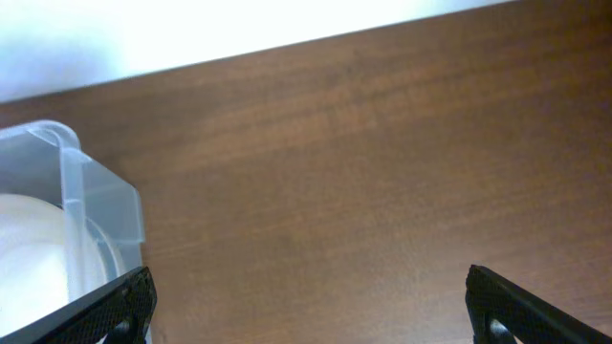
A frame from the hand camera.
Looking at this photo, is point (341, 32) or point (98, 238) farther from where the picture was taken?
point (341, 32)
Find the distance between point (141, 90) and the camera. Answer in centimetres.
about 41.3 centimeters
What depth would a depth sensor at the camera report for point (335, 267)? Answer in centimetres.
about 34.5 centimeters
How far is point (141, 90) located from point (341, 32)? Answer in centimetres.
about 28.5 centimeters
From the camera, how far is point (280, 77)? Answer in centimetres.
about 41.5 centimeters
How far does point (417, 64) lie from the point of view of this shot? Answer in centimetres.
about 41.9 centimeters
is point (160, 248) closer than 20 centimeters to the camera
no
